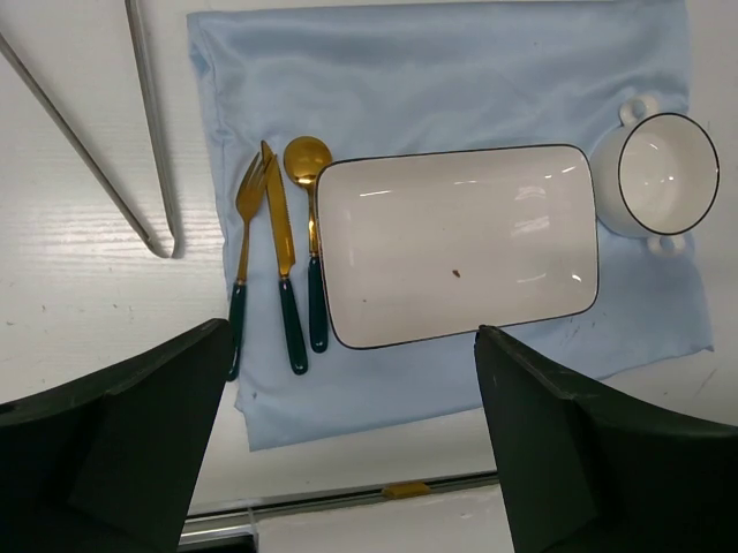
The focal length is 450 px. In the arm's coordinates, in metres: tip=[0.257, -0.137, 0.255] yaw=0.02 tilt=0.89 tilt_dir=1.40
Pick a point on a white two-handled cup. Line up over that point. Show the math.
White two-handled cup: pixel (654, 166)
Spot straight below the gripper: (298, 295)
Offset right in the image: about 0.339 m
Offset up in the image: about 0.127 m
Image right, in the arm's axes = (cos(yaw), sin(yaw)) = (cos(0.02), sin(0.02)) = (1.000, 0.020)
Image up, in the arm's axes = (-sin(yaw), cos(yaw)) = (-0.020, 1.000)
Move = offset right * image right + offset up * image up = 0.339 * (1.000, 0.020) + 0.127 * (-0.020, 1.000) = (0.336, 0.134) m
Goal = tip + move = (0.257, -0.137) + (0.336, 0.134) = (0.593, -0.003) m
Length of the move = sqrt(0.336^2 + 0.134^2) = 0.362 m
Lined up already (within 0.02 m)? 0.362 >= 0.02, so no
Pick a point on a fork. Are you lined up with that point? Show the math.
Fork: pixel (251, 189)
Spot straight below the gripper: (298, 295)
Offset right in the image: about -0.039 m
Offset up in the image: about 0.087 m
Image right, in the arm's axes = (cos(yaw), sin(yaw)) = (cos(0.02), sin(0.02)) = (1.000, 0.020)
Image up, in the arm's axes = (-sin(yaw), cos(yaw)) = (-0.020, 1.000)
Move = offset right * image right + offset up * image up = -0.039 * (1.000, 0.020) + 0.087 * (-0.020, 1.000) = (-0.041, 0.086) m
Goal = tip + move = (0.257, -0.137) + (-0.041, 0.086) = (0.216, -0.051) m
Length of the move = sqrt((-0.041)^2 + 0.086^2) = 0.095 m
Lined up (within 0.02 m)? 0.095 >= 0.02, so no
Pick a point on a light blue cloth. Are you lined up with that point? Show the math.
Light blue cloth: pixel (383, 80)
Spot straight below the gripper: (298, 295)
Offset right in the image: about 0.069 m
Offset up in the image: about 0.186 m
Image right, in the arm's axes = (cos(yaw), sin(yaw)) = (cos(0.02), sin(0.02)) = (1.000, 0.020)
Image up, in the arm's axes = (-sin(yaw), cos(yaw)) = (-0.020, 1.000)
Move = offset right * image right + offset up * image up = 0.069 * (1.000, 0.020) + 0.186 * (-0.020, 1.000) = (0.065, 0.187) m
Goal = tip + move = (0.257, -0.137) + (0.065, 0.187) = (0.322, 0.050) m
Length of the move = sqrt(0.065^2 + 0.187^2) = 0.198 m
Lined up (within 0.02 m)? 0.198 >= 0.02, so no
